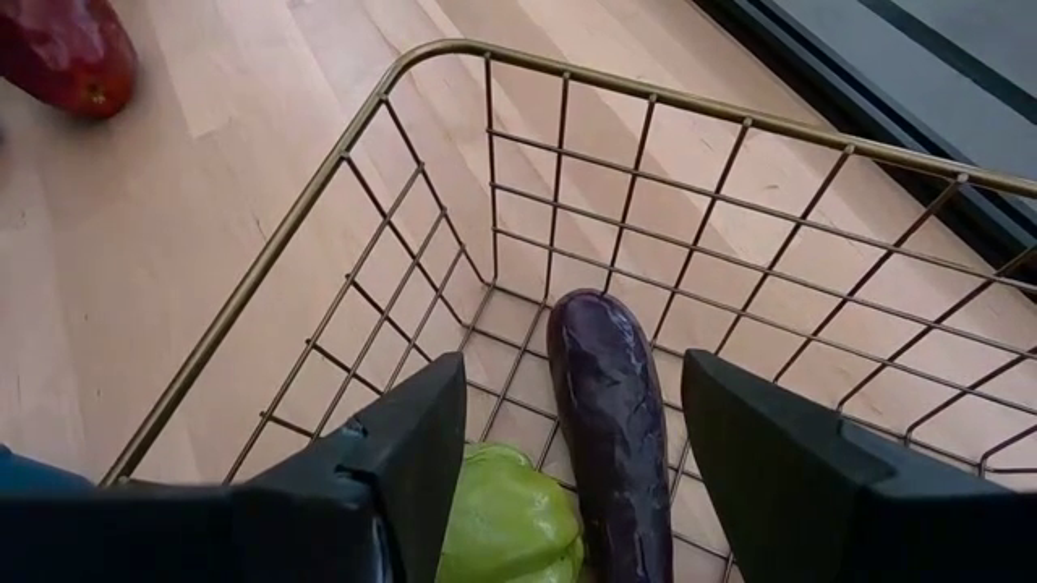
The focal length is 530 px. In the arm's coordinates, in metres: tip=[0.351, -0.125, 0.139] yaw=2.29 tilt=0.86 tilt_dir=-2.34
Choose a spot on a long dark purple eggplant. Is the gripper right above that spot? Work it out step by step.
Long dark purple eggplant: pixel (614, 425)
Going straight down, the gripper lands at: (569, 466)
Offset right in the picture ~ 0.017 m
Offset up in the picture ~ 0.012 m
Picture right, in the arm's axes = (cos(yaw), sin(yaw)) = (cos(2.29), sin(2.29)) = (-0.659, 0.752)
Picture up, in the arm's axes = (-sin(yaw), cos(yaw)) = (-0.752, -0.659)
Move = offset right * picture right + offset up * picture up = 0.017 * (-0.659, 0.752) + 0.012 * (-0.752, -0.659) = (-0.020, 0.005) m
Target = tip + move = (0.351, -0.125) + (-0.020, 0.005) = (0.331, -0.120) m
Length of the move = sqrt((-0.020)**2 + 0.005**2) = 0.021 m
Lined up (within 0.02 m)? 0.021 >= 0.02, so no
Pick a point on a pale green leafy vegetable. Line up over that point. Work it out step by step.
Pale green leafy vegetable: pixel (495, 527)
Going straight down, the gripper lands at: (569, 466)
Offset right in the picture ~ -0.025 m
Offset up in the picture ~ -0.022 m
Picture right, in the arm's axes = (cos(yaw), sin(yaw)) = (cos(2.29), sin(2.29)) = (-0.659, 0.752)
Picture up, in the arm's axes = (-sin(yaw), cos(yaw)) = (-0.752, -0.659)
Move = offset right * picture right + offset up * picture up = -0.025 * (-0.659, 0.752) + (-0.022) * (-0.752, -0.659) = (0.033, -0.004) m
Target = tip + move = (0.351, -0.125) + (0.033, -0.004) = (0.384, -0.129) m
Length of the move = sqrt(0.033**2 + (-0.004)**2) = 0.033 m
Lined up before the move (within 0.02 m)? 0.033 >= 0.02, so no
